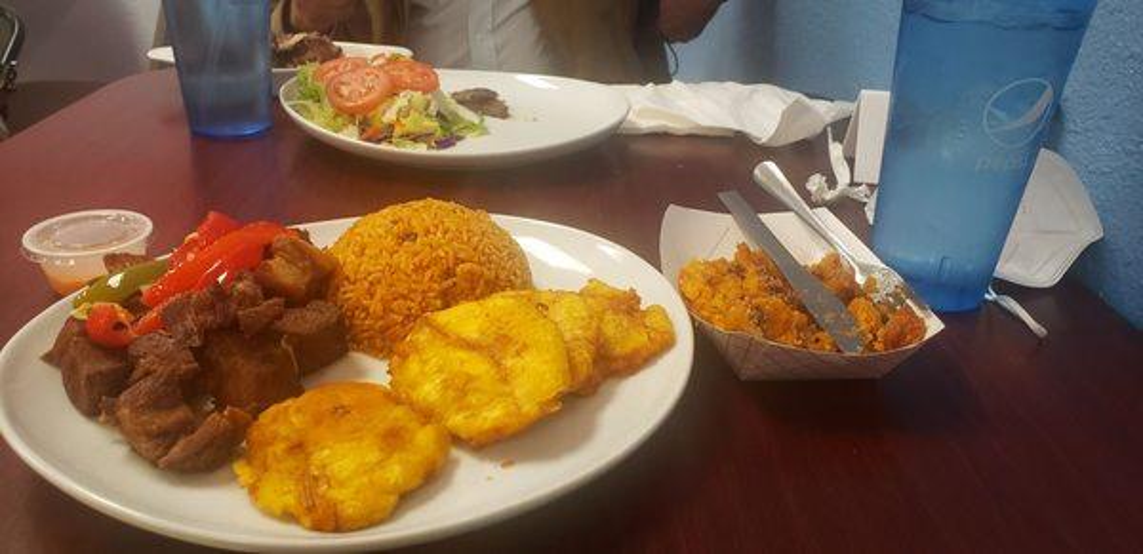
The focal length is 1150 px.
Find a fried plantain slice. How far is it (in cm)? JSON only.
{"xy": [338, 455], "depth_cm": 46.6}
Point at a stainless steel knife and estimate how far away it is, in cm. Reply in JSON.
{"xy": [797, 277], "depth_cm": 59.8}
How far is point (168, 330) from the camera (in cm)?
52.0
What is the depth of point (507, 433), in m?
0.487
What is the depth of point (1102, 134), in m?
0.695
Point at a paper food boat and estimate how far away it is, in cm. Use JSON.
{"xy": [804, 248], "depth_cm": 68.5}
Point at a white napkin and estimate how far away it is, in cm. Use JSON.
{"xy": [728, 111], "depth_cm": 96.5}
